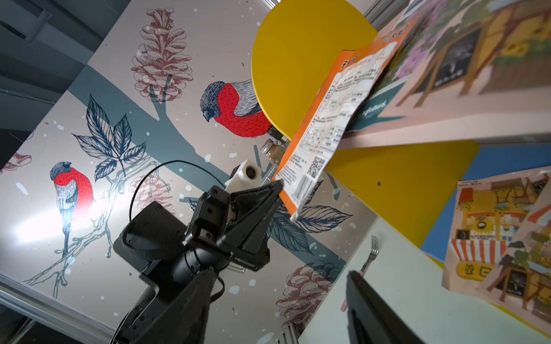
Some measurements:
9.6 centimetres forward along the gripper axis — would that still leave it short of the bag near (327, 119)? Format: JSON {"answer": true}
In which direction and by how much should the end effector translate sideways to align with the bag near (327, 119), in cm? Format: JSON Count right as positive. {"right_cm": 4.7}
